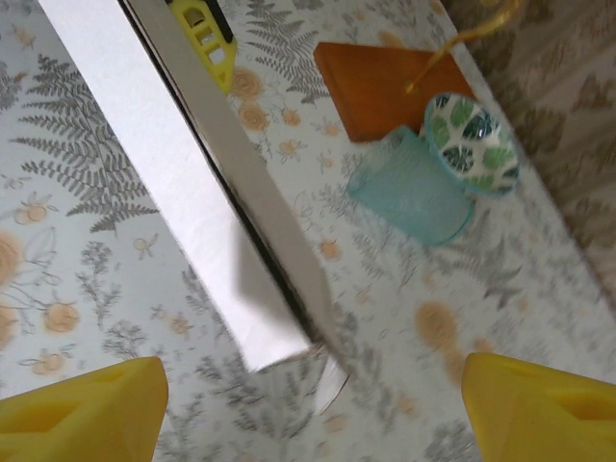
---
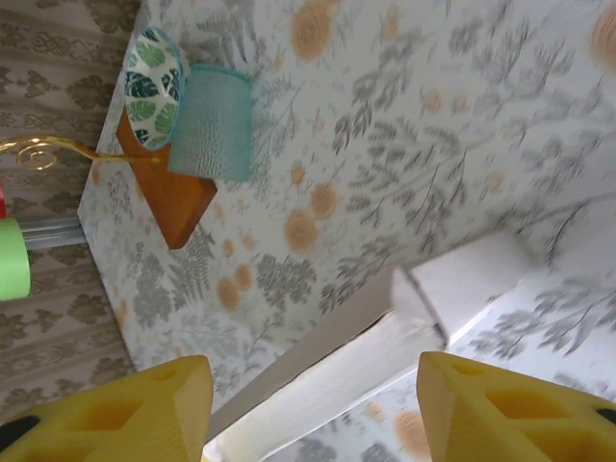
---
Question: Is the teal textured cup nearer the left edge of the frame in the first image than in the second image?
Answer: no

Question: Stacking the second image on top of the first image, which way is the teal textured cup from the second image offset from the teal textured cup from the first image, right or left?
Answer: left

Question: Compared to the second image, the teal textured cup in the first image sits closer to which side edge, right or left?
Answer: right

